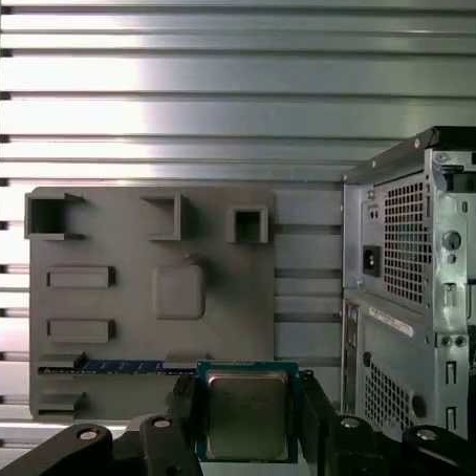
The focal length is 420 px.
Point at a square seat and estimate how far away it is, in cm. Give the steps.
Position in the image: (178, 290)
Edge pixels: (178, 267), (178, 319)
Apparent size = 319 - 267 = 52 px
Real size ≈ 2.8 cm
Distance = focal length × real size / apparent size = 420 × 2.8 / 52 = 22.6 cm
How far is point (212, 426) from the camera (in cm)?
14.8
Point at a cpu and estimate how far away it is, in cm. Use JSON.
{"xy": [245, 412], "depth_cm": 14.8}
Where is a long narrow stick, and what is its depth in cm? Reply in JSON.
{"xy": [114, 367], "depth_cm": 35.2}
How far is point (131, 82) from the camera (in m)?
0.377
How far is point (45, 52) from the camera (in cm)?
38.0
